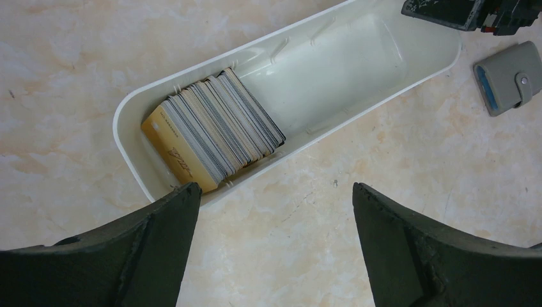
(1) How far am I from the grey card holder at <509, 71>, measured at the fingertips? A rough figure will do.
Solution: around 43 centimetres
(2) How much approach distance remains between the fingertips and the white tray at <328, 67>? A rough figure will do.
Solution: around 21 centimetres
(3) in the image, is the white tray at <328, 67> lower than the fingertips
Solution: no
